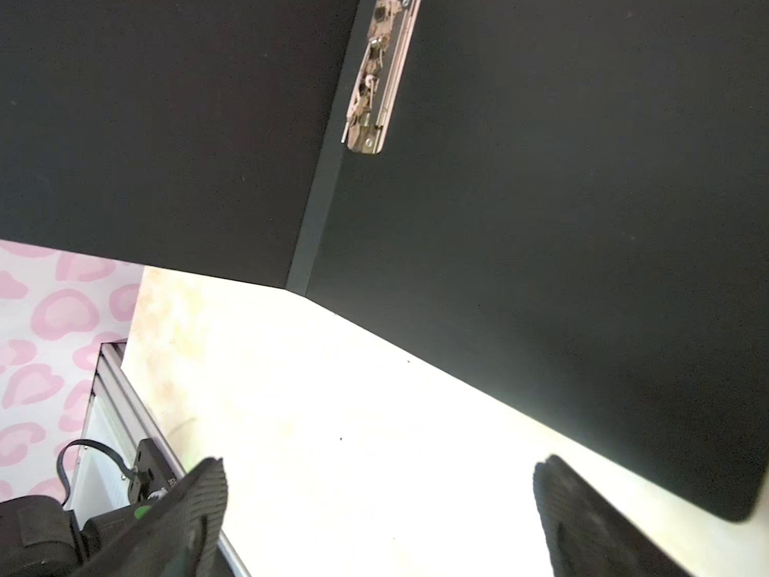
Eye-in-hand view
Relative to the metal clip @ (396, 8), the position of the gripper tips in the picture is lower.
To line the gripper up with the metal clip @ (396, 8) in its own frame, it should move 1.5 cm right and 13.4 cm up.
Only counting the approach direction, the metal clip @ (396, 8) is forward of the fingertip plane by 21.3 cm.
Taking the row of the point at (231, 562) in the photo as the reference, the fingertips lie above it.
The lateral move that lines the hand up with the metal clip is 1.5 cm right.
